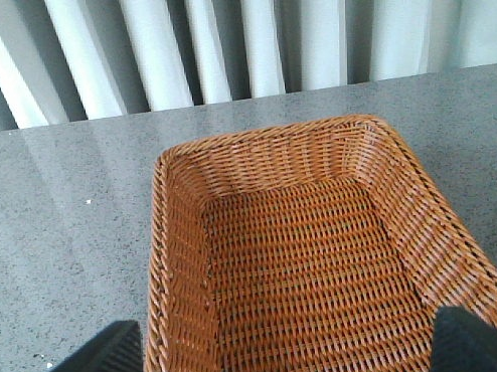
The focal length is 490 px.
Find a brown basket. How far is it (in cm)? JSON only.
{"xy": [311, 250], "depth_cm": 45.1}
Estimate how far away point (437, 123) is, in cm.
64.0
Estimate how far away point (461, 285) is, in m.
0.367
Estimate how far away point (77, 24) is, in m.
0.617
